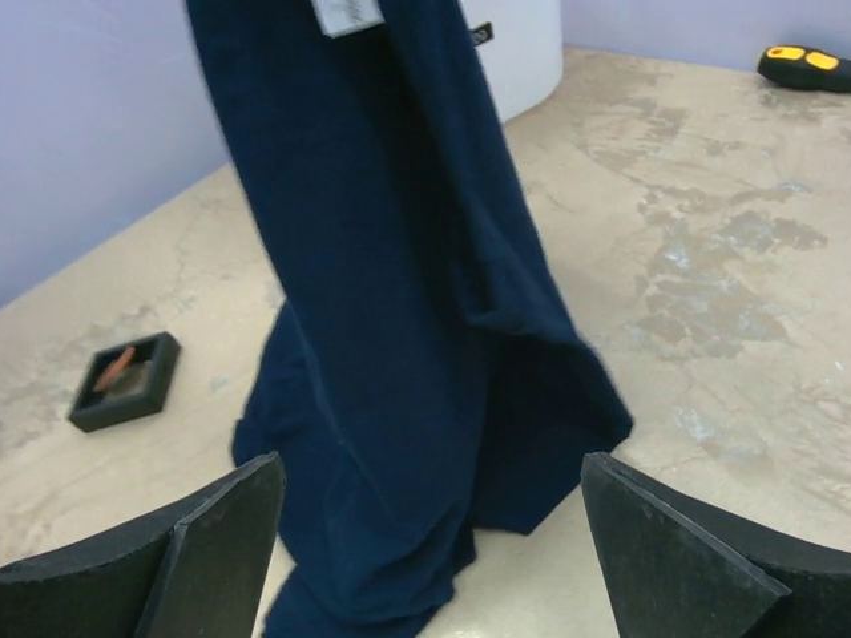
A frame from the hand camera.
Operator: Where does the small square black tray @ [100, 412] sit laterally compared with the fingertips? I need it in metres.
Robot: left 0.249 m
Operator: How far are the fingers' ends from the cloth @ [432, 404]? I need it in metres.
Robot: 0.087 m
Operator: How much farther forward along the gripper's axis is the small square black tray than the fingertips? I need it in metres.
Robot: 0.192 m
